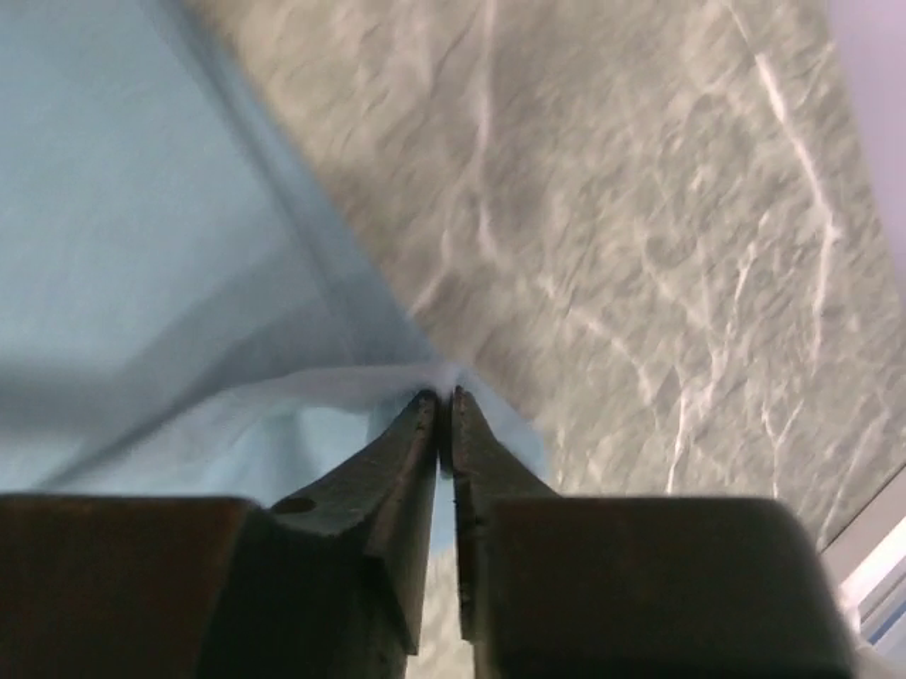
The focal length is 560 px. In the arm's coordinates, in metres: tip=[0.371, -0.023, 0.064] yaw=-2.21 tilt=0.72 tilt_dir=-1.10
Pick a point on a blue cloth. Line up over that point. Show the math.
Blue cloth: pixel (205, 340)
Going straight down, the gripper lands at: (394, 352)
Error right in the image: about -0.061 m
Error up in the image: about 0.010 m
Image right, in the arm's axes = (cos(yaw), sin(yaw)) = (cos(-2.21), sin(-2.21)) = (-0.597, -0.803)
Image up, in the arm's axes = (-sin(yaw), cos(yaw)) = (0.803, -0.597)
Move = error right * image right + error up * image up = -0.061 * (-0.597, -0.803) + 0.010 * (0.803, -0.597) = (0.044, 0.043) m
Goal = tip + move = (0.371, -0.023) + (0.044, 0.043) = (0.415, 0.020) m
Length of the move = sqrt(0.044^2 + 0.043^2) = 0.062 m
Lined up before the move (within 0.02 m)? 0.062 >= 0.02, so no
